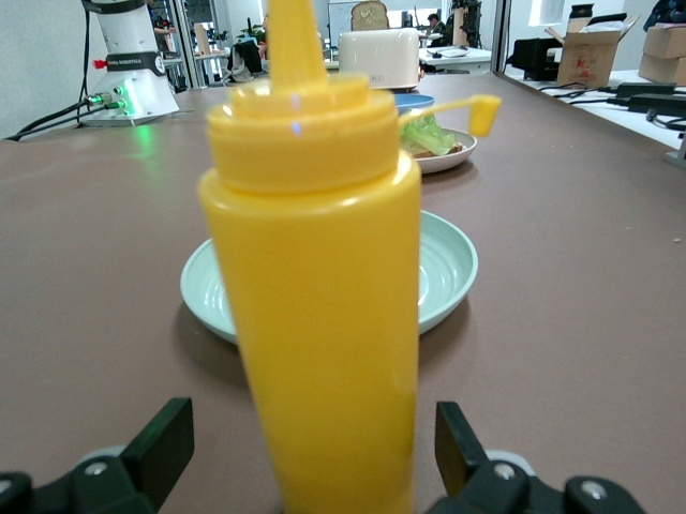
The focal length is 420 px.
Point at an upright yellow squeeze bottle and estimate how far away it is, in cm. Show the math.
Pixel: (323, 301)
Edges: (217, 257), (418, 257)
Size in the image = 418 - 217 = 201 px
Real size: about 4.1 cm
Depth = focal length * real size / size in the image = 420 * 4.1 / 201 = 8.6 cm
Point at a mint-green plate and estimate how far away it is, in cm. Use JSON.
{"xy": [445, 269], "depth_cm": 29.0}
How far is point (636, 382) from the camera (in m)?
0.204
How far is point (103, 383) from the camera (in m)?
0.224
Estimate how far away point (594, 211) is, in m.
0.390
